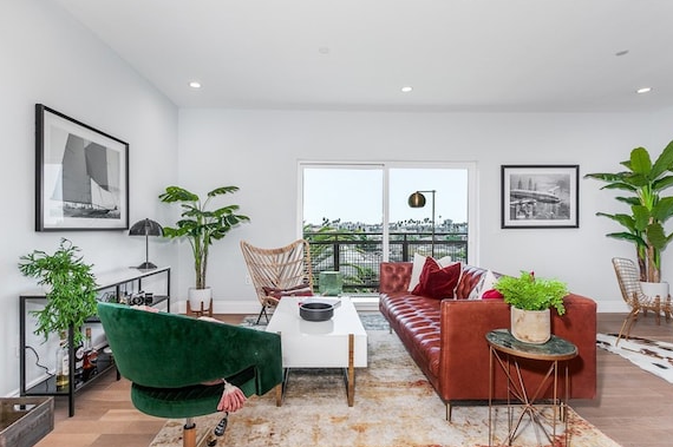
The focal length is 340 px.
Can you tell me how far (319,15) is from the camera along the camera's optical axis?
2.59 m

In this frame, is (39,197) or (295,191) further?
(295,191)

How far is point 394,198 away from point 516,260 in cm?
195

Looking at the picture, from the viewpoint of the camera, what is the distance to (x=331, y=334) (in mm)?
2270

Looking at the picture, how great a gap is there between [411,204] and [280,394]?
3.29 m

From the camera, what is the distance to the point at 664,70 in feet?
11.8

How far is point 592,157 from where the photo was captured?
16.4ft

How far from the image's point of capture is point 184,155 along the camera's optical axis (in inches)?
185

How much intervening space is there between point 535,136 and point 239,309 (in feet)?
15.9

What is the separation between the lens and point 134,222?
11.6 ft

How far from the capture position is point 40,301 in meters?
2.27

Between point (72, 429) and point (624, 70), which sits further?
point (624, 70)

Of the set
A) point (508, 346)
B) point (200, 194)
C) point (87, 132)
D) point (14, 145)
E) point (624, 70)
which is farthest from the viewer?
point (200, 194)

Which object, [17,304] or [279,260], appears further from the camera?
[279,260]

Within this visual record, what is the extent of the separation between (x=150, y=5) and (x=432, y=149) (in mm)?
3715

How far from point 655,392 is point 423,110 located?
12.4ft

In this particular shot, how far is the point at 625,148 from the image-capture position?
5.01 metres

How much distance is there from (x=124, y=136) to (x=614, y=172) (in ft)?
20.6

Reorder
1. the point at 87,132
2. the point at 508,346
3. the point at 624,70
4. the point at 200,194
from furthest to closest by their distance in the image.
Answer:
1. the point at 200,194
2. the point at 624,70
3. the point at 87,132
4. the point at 508,346

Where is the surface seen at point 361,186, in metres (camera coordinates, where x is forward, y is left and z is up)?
(4.99, -0.36, 0.53)

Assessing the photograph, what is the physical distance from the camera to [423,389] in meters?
2.54

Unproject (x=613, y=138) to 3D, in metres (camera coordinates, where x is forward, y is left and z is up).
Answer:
(5.01, -3.95, 1.21)

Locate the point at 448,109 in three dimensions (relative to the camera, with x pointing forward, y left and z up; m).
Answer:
(4.77, -1.53, 1.58)
